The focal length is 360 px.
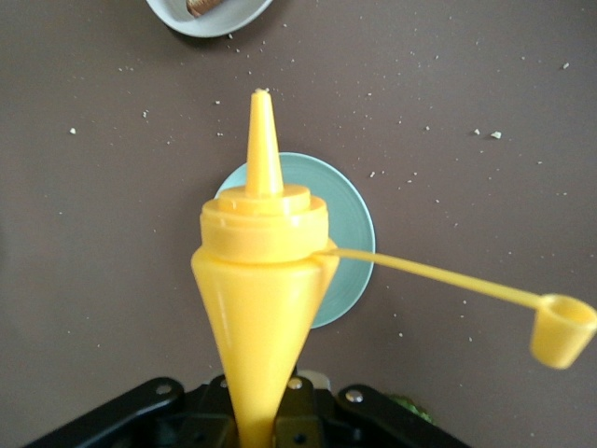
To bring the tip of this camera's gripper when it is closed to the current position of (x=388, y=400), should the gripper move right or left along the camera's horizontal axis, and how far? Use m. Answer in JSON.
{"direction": "right", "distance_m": 0.037}

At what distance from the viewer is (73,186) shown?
1.706ft

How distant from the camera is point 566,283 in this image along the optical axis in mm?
343

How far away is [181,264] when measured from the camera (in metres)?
0.480

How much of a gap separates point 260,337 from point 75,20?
56.8 cm

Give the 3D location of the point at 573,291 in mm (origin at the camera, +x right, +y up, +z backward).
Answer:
(261, -63, -342)

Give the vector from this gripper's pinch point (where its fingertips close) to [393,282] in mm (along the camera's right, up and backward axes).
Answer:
(112, -2, -231)

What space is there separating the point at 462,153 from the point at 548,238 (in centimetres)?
11.5

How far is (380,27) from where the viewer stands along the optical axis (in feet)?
1.192

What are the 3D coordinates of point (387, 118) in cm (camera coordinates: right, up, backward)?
(9.0, 11.1, -37.3)

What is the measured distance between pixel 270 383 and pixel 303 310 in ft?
0.079

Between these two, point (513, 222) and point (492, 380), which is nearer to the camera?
point (513, 222)

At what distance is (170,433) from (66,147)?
1.758 feet

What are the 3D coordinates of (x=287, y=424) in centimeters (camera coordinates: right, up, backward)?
(-0.3, -5.1, -9.2)

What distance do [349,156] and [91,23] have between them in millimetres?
388

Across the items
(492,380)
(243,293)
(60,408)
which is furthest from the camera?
(60,408)

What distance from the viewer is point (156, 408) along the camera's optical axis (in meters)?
0.102

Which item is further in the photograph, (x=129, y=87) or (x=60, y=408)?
(x=60, y=408)

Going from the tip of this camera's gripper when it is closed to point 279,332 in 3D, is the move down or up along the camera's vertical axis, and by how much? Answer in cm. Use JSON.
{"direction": "up", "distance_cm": 3.0}

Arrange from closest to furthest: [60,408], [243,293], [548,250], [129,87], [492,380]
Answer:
1. [243,293]
2. [548,250]
3. [492,380]
4. [129,87]
5. [60,408]

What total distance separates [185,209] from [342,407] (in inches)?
15.82

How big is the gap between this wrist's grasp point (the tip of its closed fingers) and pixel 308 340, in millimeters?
284

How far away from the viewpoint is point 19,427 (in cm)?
63.2

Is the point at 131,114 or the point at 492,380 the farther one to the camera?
the point at 131,114

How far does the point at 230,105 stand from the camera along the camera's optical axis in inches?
16.77

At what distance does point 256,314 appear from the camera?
0.321 feet

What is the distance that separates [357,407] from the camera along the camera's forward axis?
0.104 metres
